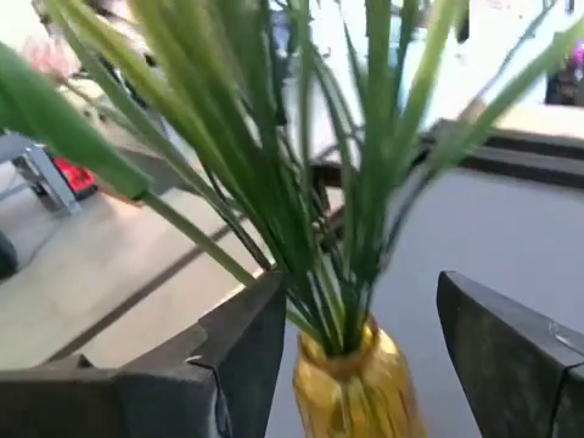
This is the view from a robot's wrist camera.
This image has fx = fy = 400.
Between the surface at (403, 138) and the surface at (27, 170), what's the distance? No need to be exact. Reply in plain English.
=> The straight-line distance between the surface at (403, 138) and the surface at (27, 170) is 2938 millimeters.
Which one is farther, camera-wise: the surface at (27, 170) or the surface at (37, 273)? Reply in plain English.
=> Ranking the surface at (27, 170) and the surface at (37, 273) by depth, the farther comes out as the surface at (27, 170).
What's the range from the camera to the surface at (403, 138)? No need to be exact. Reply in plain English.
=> In camera coordinates, the surface at (403, 138) has a depth of 116 millimeters.
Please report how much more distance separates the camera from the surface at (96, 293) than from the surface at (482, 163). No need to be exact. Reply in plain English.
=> Depth-wise, the surface at (96, 293) exceeds the surface at (482, 163) by 1436 millimeters.
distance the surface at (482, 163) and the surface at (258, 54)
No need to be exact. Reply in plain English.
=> The distance of the surface at (482, 163) from the surface at (258, 54) is about 388 millimeters.
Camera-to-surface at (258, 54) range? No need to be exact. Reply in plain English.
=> The z-distance from the camera to the surface at (258, 54) is 105 millimeters.
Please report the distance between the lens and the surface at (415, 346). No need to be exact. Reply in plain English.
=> In this image, the depth of the surface at (415, 346) is roughly 271 millimeters.
